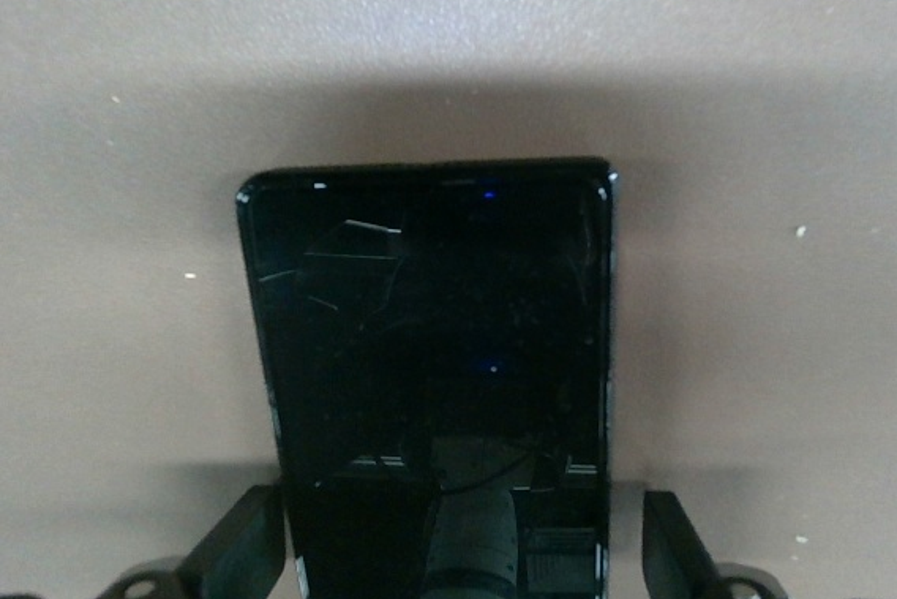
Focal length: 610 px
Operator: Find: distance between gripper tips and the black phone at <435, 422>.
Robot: about 2.0 in
